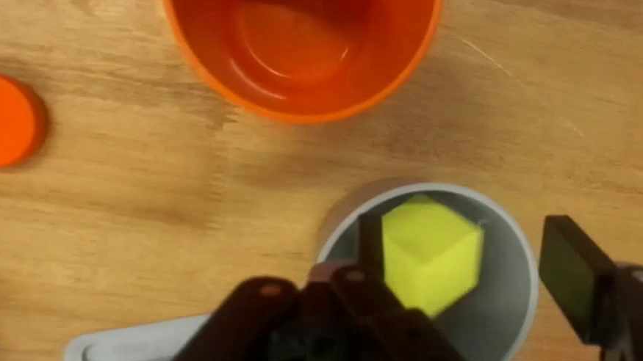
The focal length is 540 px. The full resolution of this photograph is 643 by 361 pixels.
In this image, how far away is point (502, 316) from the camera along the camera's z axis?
20.8 centimetres

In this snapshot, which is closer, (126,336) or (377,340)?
(377,340)

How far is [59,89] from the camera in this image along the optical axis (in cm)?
23.0

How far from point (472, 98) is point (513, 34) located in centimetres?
3.4

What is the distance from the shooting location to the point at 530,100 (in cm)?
24.6

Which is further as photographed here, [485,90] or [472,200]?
[485,90]

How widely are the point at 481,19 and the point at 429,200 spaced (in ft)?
0.306

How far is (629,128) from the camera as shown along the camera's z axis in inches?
9.93

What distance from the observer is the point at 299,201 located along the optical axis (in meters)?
0.245

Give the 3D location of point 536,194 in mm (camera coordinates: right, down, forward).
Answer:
(104, 7, 254)

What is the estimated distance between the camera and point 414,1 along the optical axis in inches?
6.68

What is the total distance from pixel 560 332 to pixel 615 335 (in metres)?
0.182

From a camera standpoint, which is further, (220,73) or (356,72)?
(356,72)

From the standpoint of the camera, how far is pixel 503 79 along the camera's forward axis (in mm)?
244

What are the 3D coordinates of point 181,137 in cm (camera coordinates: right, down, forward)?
(-6.0, -1.8, 23.7)

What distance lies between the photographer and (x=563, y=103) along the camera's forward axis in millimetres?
248

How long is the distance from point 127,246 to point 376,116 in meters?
0.124

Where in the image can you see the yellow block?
[435, 258]
